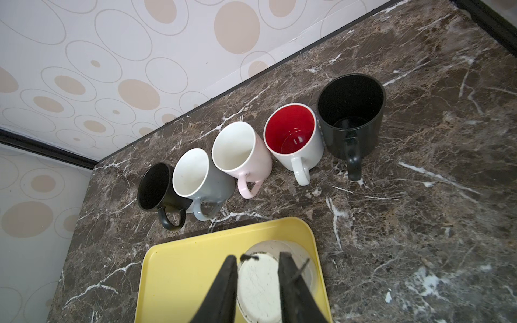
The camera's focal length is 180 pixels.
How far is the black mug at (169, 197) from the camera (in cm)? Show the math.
Physical size ≈ 10.8 cm
Edge pixels: (143, 176), (185, 211)
Size in the image = √((185 − 143)² + (211 − 176)²) = 55 px
Depth = focal length × physical size / size in the image = 180 × 10.8 / 55 = 35.3 cm
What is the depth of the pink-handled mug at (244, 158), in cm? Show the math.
Physical size ≈ 11.0 cm
Edge pixels: (221, 131), (263, 180)
Size in the image = √((263 − 221)² + (180 − 131)²) = 65 px
Depth = focal length × physical size / size in the image = 180 × 11.0 / 65 = 30.5 cm
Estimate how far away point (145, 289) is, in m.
0.38
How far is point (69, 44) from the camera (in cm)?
39.8
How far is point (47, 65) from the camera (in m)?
0.43
